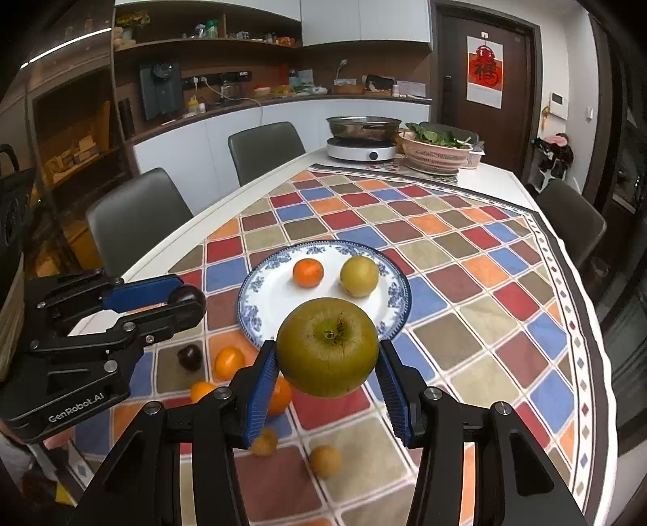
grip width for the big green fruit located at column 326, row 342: 4.4 cm
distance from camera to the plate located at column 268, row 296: 31.4 cm
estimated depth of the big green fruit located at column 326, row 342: 9.8 cm
